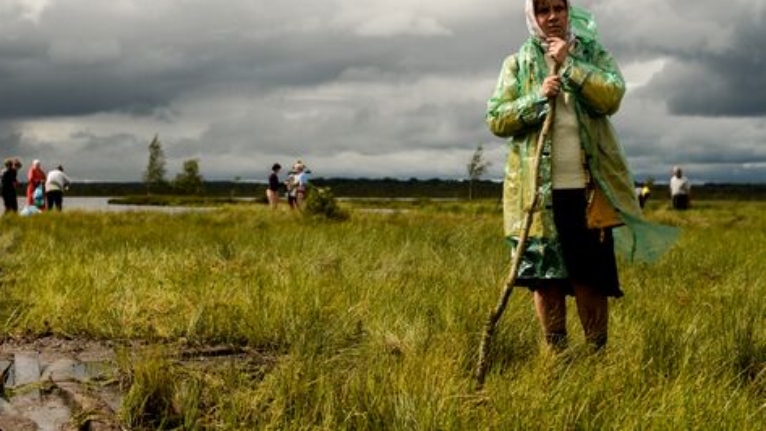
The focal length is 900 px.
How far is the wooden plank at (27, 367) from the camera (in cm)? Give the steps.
Edge pixels: (27, 352), (27, 384)
True span ≈ 17.9 cm
Span in pixels = 384 - 352 = 32 px
Distance = focal length × true span / span in pixels = 900 × 17.9 / 32 = 503.4 cm
